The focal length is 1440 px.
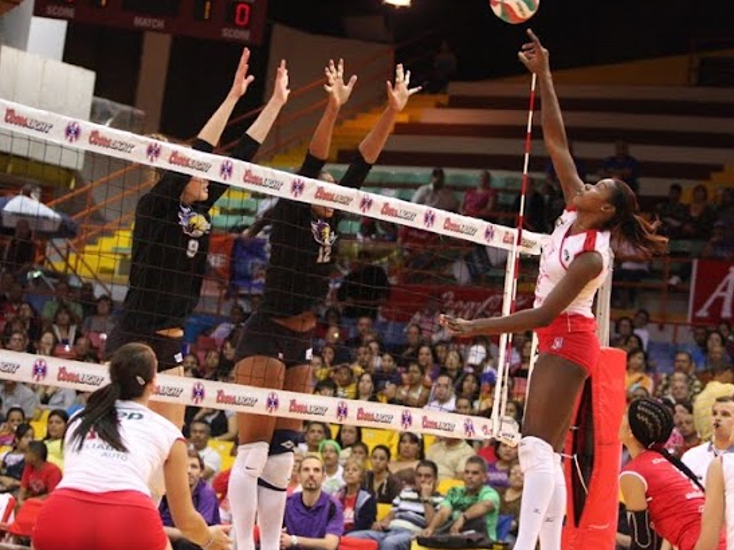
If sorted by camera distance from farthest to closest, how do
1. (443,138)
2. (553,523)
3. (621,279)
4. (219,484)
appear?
(443,138) > (621,279) > (219,484) > (553,523)

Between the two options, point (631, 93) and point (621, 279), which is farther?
point (631, 93)

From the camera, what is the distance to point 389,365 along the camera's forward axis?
14.9 meters

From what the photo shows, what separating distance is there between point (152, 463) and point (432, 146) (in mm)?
19550

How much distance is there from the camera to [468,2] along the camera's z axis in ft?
93.1

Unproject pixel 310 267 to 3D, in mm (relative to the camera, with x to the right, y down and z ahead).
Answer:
(-341, -45, 8715)

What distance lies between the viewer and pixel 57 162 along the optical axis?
2310cm

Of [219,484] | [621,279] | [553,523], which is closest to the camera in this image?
[553,523]

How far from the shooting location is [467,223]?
9.40 meters

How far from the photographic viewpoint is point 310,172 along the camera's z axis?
883 centimetres

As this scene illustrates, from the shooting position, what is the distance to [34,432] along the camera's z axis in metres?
15.3

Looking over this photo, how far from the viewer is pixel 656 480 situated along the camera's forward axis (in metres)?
7.95

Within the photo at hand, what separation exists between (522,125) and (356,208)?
17.2m

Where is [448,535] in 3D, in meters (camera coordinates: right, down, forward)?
(0.66, 2.09, 11.54)

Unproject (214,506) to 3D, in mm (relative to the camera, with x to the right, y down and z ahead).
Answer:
(-1298, 1964, 12192)

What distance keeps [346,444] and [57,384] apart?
270 inches

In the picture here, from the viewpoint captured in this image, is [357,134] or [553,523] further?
[357,134]

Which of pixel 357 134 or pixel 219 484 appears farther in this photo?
pixel 357 134

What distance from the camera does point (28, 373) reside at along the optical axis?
812 cm

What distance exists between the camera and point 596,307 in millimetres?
10005

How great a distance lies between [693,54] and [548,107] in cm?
1888

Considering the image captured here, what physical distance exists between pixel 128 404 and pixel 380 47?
74.2 ft

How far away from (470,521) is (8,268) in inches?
398
